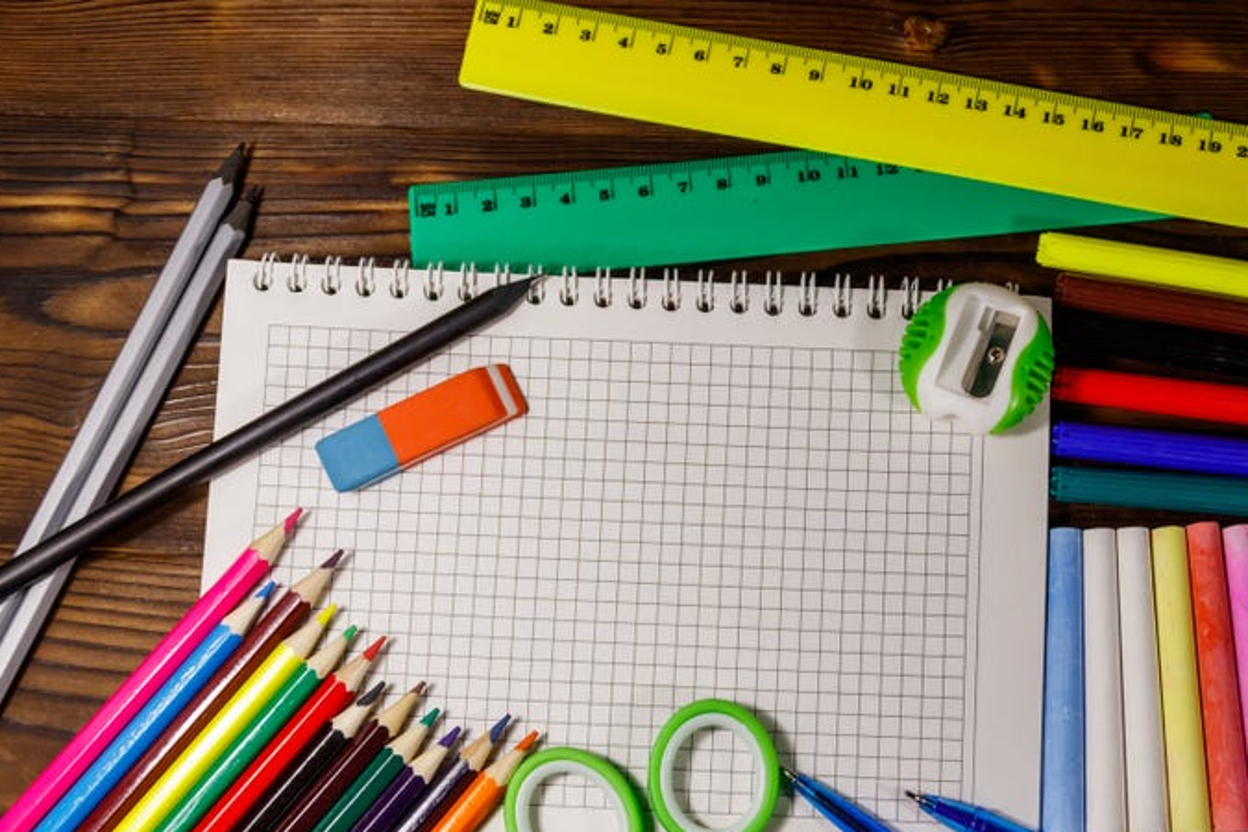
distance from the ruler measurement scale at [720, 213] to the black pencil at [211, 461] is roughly 0.144 m
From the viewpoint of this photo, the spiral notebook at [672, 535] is 0.484 m away.
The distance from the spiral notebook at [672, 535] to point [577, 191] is 0.094 m.
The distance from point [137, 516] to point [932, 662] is 0.201 m.
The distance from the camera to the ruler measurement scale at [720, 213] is 0.495 m.
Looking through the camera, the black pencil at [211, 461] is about 0.469 m away.
